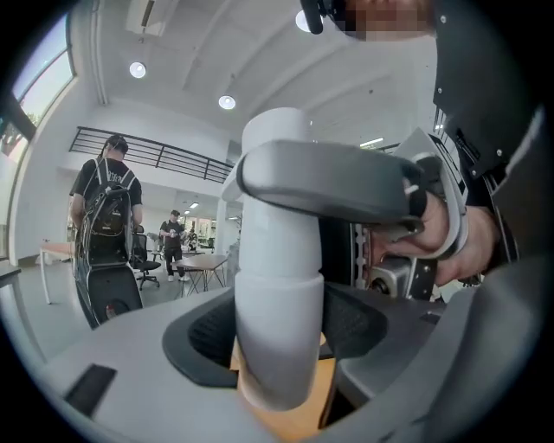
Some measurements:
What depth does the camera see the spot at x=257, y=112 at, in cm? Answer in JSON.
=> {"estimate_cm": 605.9}
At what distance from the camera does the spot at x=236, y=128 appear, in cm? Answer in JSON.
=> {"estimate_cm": 629.7}
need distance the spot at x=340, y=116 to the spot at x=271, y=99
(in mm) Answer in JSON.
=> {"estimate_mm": 3805}
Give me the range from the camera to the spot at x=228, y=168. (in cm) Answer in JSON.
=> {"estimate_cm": 619.7}
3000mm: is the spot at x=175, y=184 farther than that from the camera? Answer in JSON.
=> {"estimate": true}
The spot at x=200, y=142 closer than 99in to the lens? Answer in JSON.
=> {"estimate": false}
